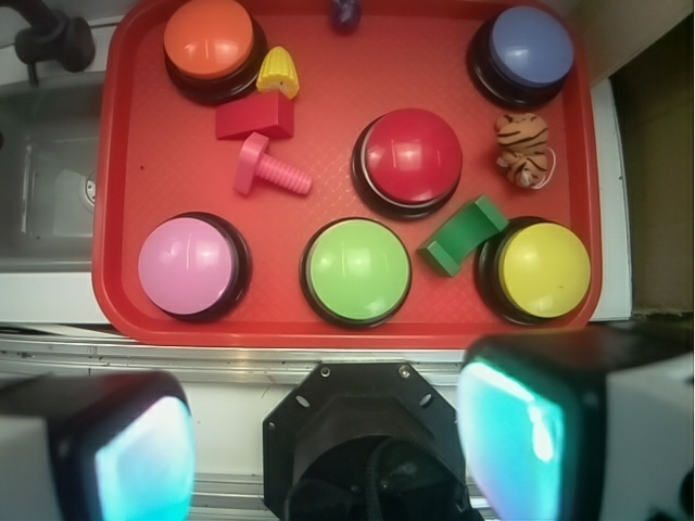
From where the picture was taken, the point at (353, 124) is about 29.4cm away.
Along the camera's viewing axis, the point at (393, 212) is 27.9cm out.
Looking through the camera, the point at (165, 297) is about 26.1cm away.
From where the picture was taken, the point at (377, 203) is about 27.7cm away.
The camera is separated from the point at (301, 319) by 28.8cm.
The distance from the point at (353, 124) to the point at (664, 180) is 27.0cm.
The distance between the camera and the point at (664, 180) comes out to 27.7cm.
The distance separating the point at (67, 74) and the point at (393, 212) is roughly 31.4cm.
